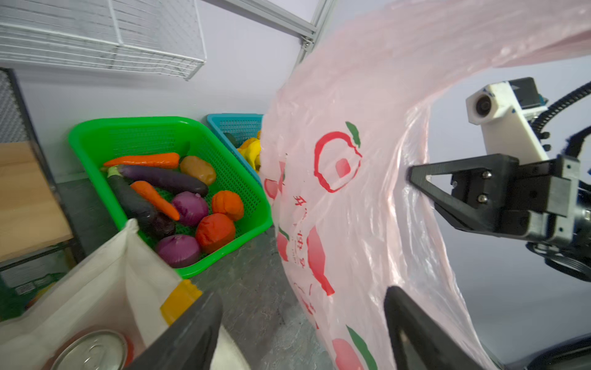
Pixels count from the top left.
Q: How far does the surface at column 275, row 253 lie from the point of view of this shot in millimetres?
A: Approximately 503 mm.
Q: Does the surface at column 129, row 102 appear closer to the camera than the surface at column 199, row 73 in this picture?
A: Yes.
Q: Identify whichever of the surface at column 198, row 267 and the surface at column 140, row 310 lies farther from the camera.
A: The surface at column 198, row 267.
